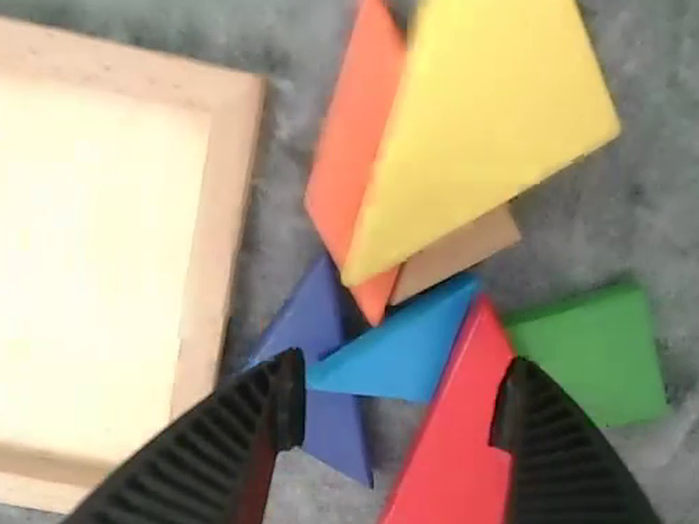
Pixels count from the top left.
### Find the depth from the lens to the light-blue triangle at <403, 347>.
148 millimeters

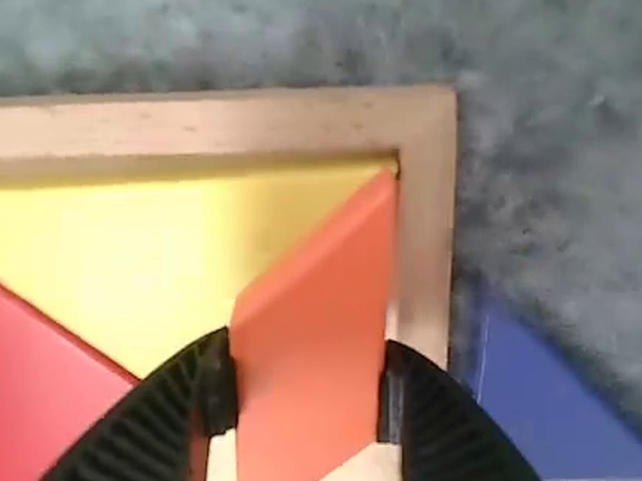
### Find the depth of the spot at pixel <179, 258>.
133 millimeters

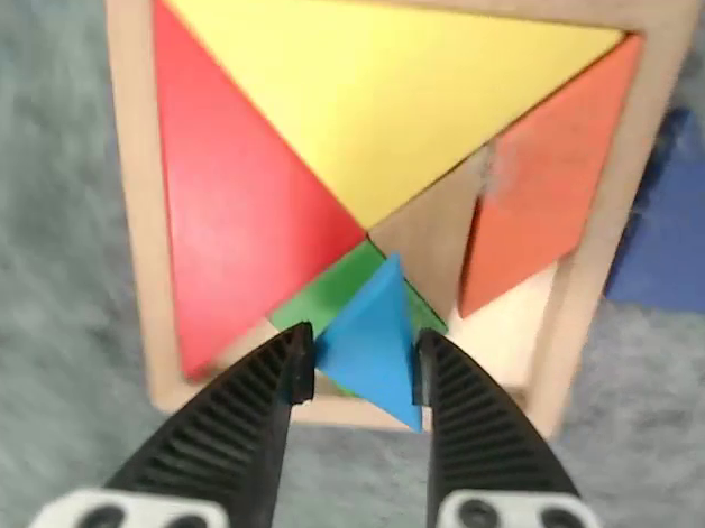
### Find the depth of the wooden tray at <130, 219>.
128 millimeters

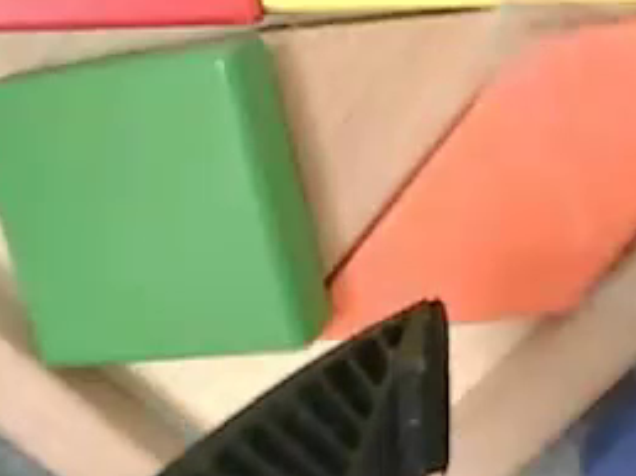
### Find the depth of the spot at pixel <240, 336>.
138 millimeters

